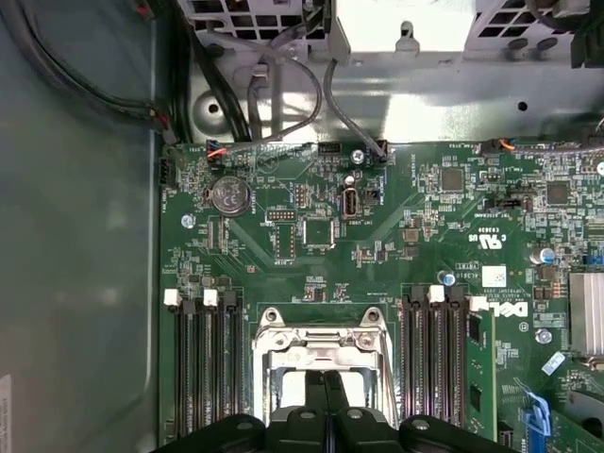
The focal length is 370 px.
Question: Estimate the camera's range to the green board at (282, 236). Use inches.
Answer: roughly 8 in

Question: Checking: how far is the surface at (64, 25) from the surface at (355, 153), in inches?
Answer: roughly 6 in

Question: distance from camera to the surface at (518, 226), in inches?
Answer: roughly 8 in

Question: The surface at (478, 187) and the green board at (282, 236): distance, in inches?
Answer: roughly 4 in

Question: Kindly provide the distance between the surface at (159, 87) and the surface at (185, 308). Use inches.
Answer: roughly 5 in

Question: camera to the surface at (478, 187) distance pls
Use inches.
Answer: roughly 8 in

